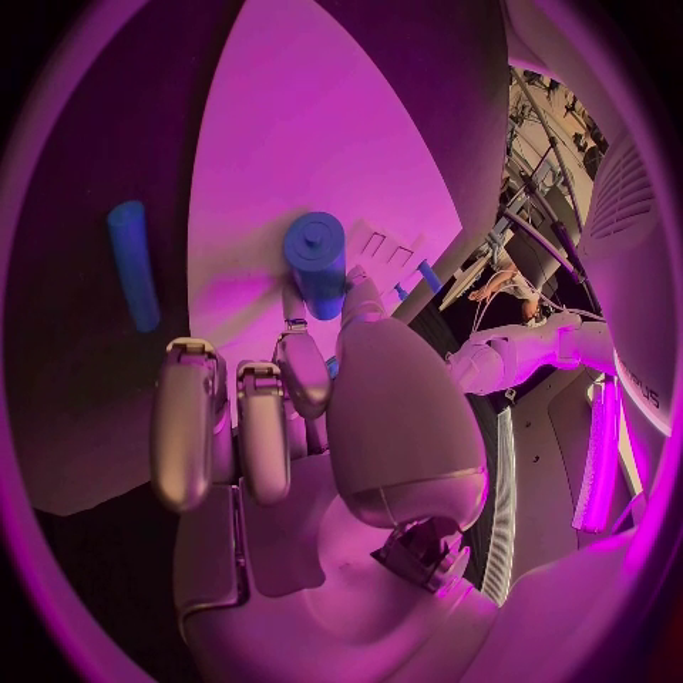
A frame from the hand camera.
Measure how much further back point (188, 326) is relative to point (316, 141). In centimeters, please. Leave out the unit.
3
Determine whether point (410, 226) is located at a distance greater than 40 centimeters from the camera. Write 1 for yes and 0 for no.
0
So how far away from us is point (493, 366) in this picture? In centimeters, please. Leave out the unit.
32
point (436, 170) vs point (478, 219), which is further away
point (478, 219)
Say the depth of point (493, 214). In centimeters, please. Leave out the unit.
37
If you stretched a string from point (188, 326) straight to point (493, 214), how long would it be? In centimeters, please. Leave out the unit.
65
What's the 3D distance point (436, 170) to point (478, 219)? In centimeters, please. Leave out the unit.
32
